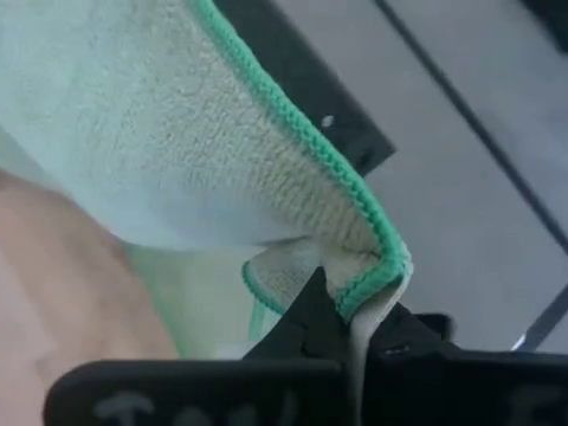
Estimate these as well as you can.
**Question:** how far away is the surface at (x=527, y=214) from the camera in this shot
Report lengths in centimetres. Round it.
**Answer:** 163 centimetres

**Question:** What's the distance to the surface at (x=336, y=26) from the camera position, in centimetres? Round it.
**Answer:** 166 centimetres

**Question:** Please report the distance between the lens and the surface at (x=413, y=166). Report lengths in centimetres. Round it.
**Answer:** 154 centimetres

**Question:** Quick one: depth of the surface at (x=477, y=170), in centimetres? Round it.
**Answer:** 163 centimetres

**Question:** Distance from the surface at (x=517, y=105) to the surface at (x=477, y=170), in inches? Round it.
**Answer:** 20 inches

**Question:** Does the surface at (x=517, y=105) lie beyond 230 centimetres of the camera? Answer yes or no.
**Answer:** no

